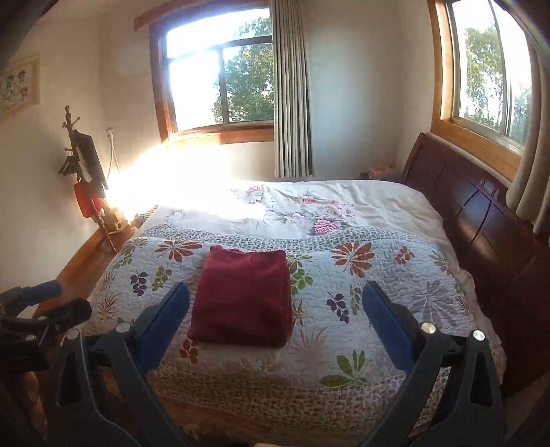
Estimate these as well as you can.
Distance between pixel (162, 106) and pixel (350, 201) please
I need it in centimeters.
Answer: 218 cm
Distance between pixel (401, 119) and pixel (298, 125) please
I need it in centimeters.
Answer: 111 cm
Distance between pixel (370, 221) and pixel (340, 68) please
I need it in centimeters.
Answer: 148 cm
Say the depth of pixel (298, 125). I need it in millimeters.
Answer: 1810 mm
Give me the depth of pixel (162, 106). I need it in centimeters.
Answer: 186 cm
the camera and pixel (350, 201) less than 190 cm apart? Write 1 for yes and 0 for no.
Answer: 1
